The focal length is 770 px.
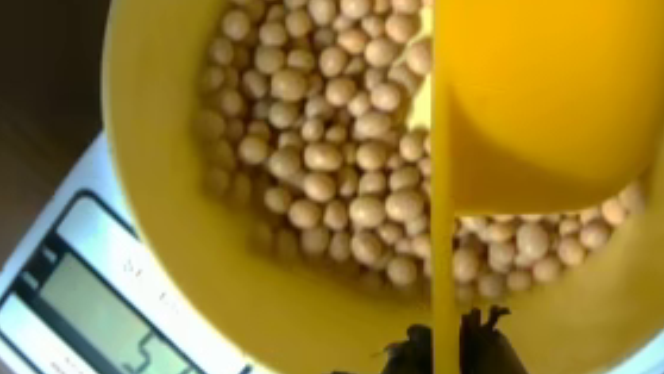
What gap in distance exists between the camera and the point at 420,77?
0.566 ft

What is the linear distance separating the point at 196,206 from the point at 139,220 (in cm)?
1.3

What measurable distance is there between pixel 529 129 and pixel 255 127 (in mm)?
88

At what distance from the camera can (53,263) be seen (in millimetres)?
230

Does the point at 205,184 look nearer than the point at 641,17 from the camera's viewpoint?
No

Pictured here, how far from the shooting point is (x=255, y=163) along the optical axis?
0.173m

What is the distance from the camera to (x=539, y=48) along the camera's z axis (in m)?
0.093

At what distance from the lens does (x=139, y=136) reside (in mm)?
162

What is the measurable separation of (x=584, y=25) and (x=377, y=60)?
83 mm

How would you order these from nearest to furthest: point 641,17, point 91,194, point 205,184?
point 641,17 → point 205,184 → point 91,194

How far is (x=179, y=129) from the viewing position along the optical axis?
0.168 m

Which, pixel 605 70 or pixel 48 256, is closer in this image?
pixel 605 70

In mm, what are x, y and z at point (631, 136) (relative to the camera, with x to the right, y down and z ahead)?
(39, -7, 97)

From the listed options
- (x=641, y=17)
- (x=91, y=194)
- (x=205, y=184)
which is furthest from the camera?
(x=91, y=194)

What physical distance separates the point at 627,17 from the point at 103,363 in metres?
0.187

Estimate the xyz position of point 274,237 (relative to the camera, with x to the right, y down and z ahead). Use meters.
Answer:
(-0.012, 0.011, 0.173)

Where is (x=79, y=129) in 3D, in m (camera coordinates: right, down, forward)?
(-0.074, -0.018, 0.240)

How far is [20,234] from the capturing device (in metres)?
0.249

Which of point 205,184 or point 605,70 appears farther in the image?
point 205,184

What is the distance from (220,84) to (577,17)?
96mm

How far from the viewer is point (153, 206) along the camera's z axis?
0.536 feet

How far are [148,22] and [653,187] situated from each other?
10.6cm

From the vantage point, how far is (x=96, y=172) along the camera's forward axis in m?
0.221
